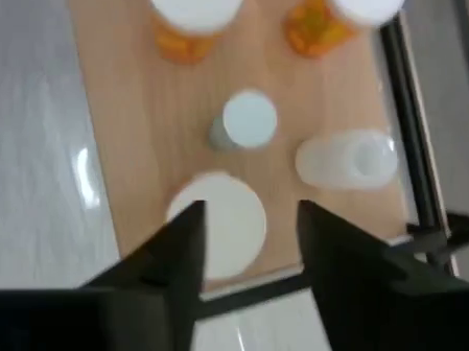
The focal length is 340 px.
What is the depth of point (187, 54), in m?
0.189
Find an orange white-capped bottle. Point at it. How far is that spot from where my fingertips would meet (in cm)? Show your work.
Where the fingertips would meet: at (261, 221), depth ≈ 10.9 cm
Orange white-capped bottle: at (195, 0), depth ≈ 15.0 cm
Ahead = object depth - fingertip depth = 15.0 - 10.9 = 4.1 cm
Right of the fingertips ≈ -2.5 cm
Down from the fingertips ≈ -9.0 cm
Total distance = sqrt(ahead^2 + right^2 + down^2) = sqrt(4.1^2 + (-2.5)^2 + (-9.0)^2) = 10.2 cm
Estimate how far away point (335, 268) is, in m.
0.079
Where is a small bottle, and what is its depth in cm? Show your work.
Position in the image: (345, 161)
Edge pixels: (346, 132), (346, 188)
Size in the image = 188 - 132 = 56 px
Physical size ≈ 3.0 cm
Depth = focal length * physical size / size in the image = 340 * 3.0 / 56 = 18.2 cm
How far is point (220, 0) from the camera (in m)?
0.153
